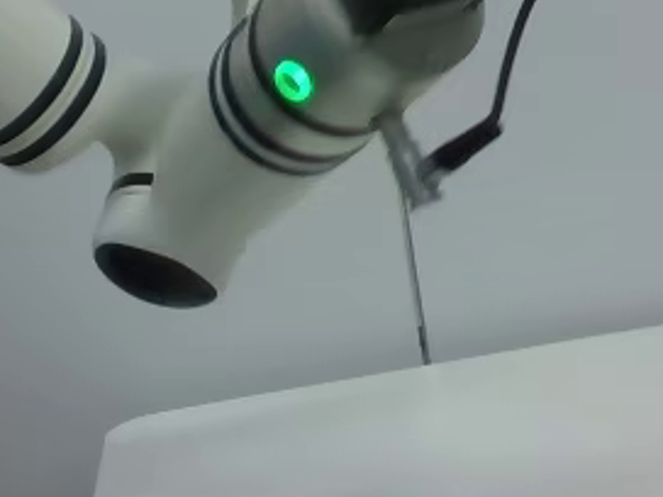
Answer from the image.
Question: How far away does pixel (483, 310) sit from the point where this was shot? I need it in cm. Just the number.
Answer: 89

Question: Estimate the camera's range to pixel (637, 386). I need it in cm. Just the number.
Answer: 80

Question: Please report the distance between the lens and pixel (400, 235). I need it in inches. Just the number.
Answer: 34

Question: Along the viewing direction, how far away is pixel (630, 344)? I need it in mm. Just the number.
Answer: 875

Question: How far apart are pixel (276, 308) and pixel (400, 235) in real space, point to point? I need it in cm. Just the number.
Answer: 9

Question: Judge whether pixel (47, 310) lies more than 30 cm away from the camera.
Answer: yes

